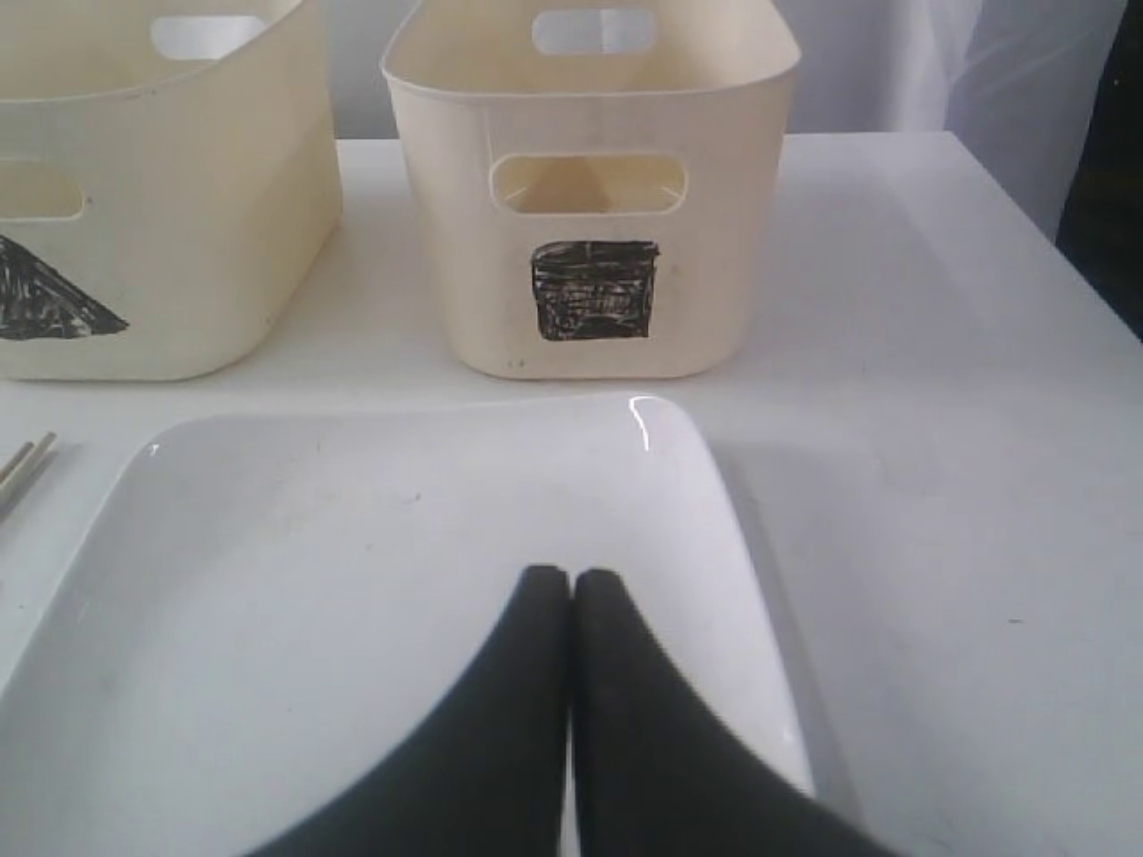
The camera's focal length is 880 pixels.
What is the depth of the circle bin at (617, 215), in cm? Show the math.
Actual size ~ 15.2 cm
Opposite edges: (415, 189), (772, 189)
Size in the image = 772 - 415 = 357 px
Depth = focal length * actual size / size in the image = 880 * 15.2 / 357 = 37.5 cm
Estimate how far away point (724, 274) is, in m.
0.40
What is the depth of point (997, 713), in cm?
28.9
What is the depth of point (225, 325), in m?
0.46
